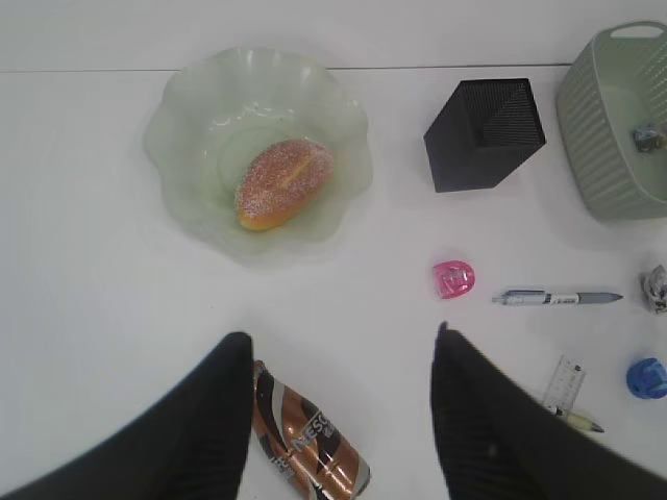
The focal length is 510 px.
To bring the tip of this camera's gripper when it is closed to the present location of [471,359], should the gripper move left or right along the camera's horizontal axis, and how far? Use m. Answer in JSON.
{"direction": "right", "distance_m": 0.025}

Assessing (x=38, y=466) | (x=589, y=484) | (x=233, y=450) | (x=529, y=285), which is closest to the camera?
(x=589, y=484)

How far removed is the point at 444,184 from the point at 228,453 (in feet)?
1.574

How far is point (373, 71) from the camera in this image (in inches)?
23.68

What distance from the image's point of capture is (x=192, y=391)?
8.9 cm

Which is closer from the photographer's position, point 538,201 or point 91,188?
point 91,188

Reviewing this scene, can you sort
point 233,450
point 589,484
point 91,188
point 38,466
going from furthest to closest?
point 91,188 → point 38,466 → point 233,450 → point 589,484

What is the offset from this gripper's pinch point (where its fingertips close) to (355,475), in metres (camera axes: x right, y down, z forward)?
(0.015, 0.164, 0.295)

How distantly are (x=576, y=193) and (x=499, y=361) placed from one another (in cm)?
22.1

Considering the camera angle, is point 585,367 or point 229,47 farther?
point 229,47

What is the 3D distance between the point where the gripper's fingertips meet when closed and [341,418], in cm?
38.5

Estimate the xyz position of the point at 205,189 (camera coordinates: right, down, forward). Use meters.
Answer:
(-0.129, -0.044, 0.517)

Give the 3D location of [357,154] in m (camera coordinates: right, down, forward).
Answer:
(0.024, -0.078, 0.517)

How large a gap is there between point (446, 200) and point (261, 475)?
0.332 meters

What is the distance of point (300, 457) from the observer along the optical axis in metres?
0.411

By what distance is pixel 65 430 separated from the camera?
44.1 cm

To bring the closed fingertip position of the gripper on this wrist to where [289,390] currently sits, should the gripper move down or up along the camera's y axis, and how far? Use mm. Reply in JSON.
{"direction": "down", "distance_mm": 105}

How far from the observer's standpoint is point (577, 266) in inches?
22.31

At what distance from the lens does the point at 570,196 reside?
592 mm

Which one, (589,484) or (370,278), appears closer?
(589,484)

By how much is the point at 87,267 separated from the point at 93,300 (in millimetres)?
33

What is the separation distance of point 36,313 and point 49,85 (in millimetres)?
235

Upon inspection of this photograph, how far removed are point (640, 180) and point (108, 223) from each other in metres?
0.594

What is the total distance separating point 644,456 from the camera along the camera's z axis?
0.514 metres

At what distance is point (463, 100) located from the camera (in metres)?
0.479

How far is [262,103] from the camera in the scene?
1.808 ft

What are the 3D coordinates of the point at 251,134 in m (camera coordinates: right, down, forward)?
(-0.089, -0.104, 0.550)
